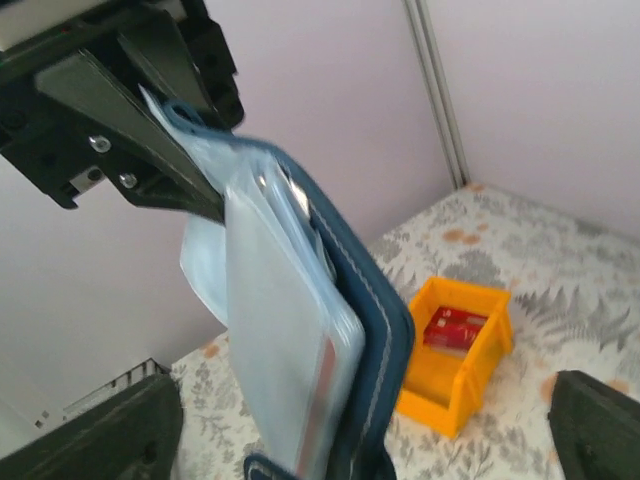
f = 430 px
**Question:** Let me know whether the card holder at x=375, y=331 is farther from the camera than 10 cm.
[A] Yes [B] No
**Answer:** B

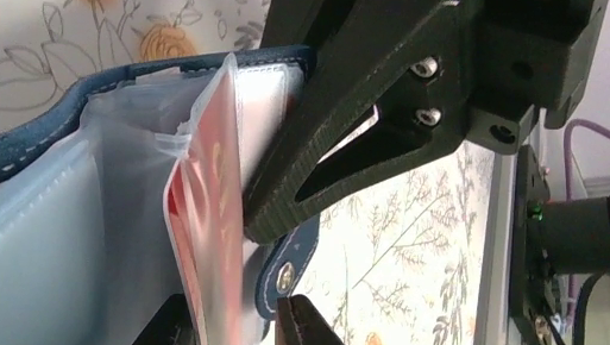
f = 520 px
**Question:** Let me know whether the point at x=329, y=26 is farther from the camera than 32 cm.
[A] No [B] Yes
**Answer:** A

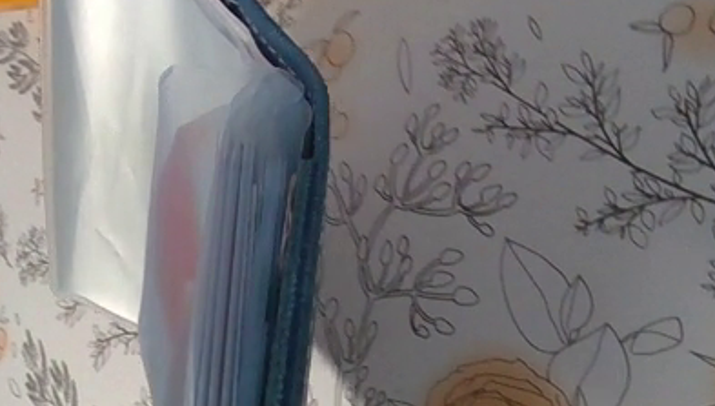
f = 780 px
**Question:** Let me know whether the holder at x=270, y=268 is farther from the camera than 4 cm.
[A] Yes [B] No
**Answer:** A

